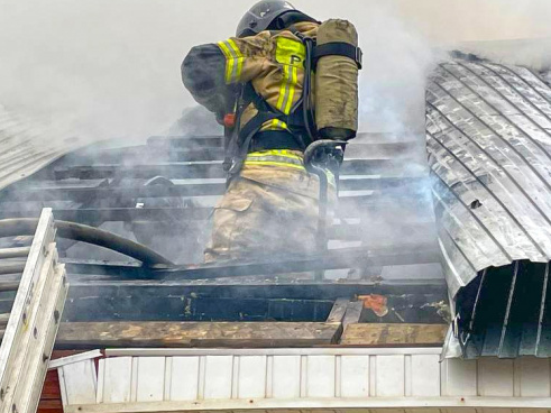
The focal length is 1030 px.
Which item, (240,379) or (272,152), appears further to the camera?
(272,152)

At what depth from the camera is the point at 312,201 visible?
214 inches

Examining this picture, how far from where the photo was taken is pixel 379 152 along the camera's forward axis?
6.64m

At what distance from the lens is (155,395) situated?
3673 millimetres

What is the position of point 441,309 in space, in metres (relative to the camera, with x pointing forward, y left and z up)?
(4.08, -0.66, -0.41)

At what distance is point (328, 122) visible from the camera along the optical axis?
17.7 feet

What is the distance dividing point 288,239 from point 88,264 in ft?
3.64

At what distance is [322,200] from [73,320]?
1.57 metres

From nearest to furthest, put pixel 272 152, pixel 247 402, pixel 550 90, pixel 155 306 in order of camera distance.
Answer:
pixel 247 402, pixel 155 306, pixel 272 152, pixel 550 90

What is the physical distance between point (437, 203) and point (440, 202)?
3 centimetres

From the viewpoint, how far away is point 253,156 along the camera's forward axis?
5502mm

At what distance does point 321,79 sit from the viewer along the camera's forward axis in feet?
18.1

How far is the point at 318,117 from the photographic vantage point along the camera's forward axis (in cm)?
544

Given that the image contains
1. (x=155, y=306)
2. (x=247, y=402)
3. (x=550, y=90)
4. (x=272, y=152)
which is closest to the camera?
(x=247, y=402)

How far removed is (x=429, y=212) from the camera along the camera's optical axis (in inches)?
209

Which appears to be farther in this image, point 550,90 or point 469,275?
point 550,90

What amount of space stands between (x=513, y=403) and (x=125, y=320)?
170cm

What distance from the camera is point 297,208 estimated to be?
5.38 m

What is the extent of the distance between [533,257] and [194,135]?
4.19m

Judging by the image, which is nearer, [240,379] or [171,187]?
[240,379]

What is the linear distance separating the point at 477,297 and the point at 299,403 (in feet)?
2.47

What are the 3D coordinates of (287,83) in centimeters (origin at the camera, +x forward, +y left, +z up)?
(554, -7, 66)

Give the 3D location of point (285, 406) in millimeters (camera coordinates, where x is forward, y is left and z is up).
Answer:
(3569, -35, -696)
